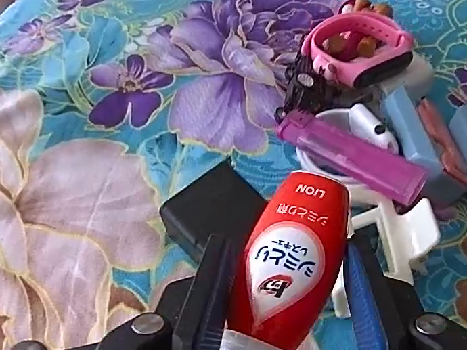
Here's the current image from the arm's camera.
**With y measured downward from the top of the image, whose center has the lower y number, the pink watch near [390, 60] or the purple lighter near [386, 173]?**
the pink watch

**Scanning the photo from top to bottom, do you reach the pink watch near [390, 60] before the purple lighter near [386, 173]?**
yes

